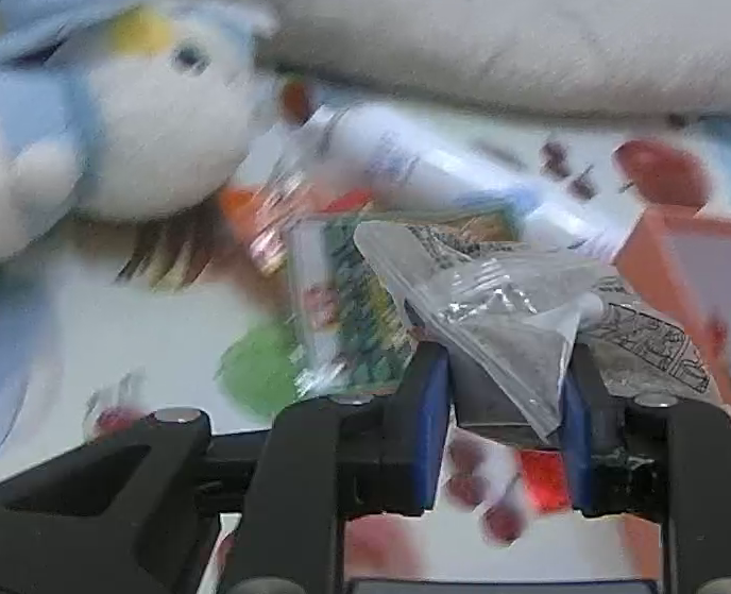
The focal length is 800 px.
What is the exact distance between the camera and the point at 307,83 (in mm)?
586

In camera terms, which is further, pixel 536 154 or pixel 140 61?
pixel 536 154

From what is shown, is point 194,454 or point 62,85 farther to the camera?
point 62,85

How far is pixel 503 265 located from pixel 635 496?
63 mm

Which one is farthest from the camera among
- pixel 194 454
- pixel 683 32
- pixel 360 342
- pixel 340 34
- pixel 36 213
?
pixel 683 32

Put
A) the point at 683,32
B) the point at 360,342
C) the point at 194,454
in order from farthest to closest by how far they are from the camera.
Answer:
1. the point at 683,32
2. the point at 360,342
3. the point at 194,454

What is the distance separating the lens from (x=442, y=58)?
1.888ft

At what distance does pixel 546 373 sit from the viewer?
139mm

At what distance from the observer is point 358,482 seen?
0.330ft

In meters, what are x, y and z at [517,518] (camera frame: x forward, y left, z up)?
(0.402, -0.076, -0.117)

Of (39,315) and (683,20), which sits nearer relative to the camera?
(39,315)

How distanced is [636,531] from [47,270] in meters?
0.350

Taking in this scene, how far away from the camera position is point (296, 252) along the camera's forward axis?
0.432m

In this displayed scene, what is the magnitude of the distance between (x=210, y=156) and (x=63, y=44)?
103mm

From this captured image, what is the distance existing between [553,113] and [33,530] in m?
0.615

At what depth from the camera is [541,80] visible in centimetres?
59.7

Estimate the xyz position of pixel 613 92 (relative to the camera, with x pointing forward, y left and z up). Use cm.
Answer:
(61.8, -20.3, 16.7)

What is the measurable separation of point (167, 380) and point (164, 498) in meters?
0.327

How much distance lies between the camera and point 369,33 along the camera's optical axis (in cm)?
55.9

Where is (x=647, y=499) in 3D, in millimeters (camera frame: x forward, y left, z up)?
(103, -38, -29)

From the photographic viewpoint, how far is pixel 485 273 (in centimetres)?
15.4

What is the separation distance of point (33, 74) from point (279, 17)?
21.4cm

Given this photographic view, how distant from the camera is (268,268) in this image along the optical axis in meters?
0.427
